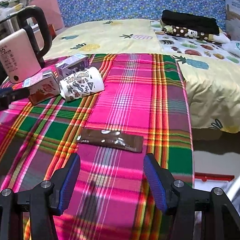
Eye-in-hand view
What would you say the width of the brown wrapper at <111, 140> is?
2.5 centimetres
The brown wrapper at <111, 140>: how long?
9.2 centimetres
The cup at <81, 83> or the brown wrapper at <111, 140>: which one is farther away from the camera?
the cup
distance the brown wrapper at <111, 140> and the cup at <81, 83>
13.3 centimetres
